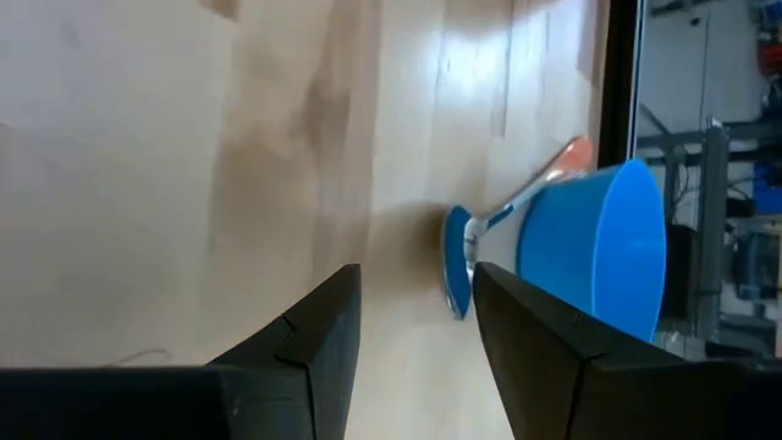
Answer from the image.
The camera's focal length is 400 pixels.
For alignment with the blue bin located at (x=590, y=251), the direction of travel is right.
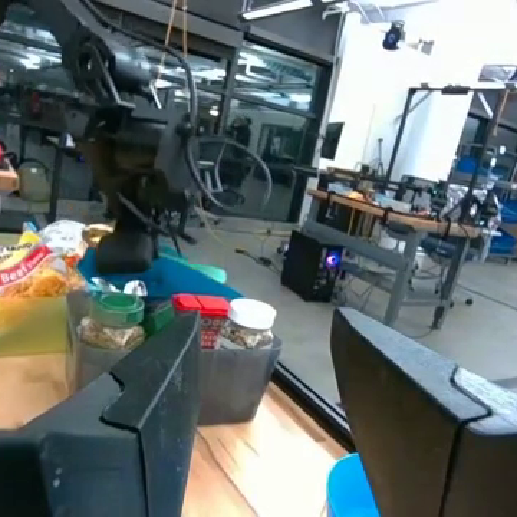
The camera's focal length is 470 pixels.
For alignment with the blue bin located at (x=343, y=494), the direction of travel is right.
